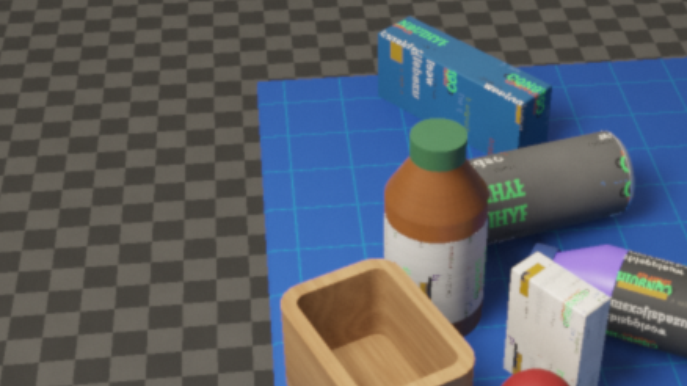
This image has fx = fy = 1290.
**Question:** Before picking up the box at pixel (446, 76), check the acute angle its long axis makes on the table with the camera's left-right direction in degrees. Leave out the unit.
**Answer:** 45

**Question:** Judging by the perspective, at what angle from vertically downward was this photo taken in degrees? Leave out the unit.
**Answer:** 52

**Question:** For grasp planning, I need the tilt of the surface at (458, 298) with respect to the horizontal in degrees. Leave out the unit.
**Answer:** 90

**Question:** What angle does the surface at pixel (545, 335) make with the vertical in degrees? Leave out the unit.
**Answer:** 0

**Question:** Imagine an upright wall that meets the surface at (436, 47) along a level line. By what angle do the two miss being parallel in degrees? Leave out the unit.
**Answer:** 90

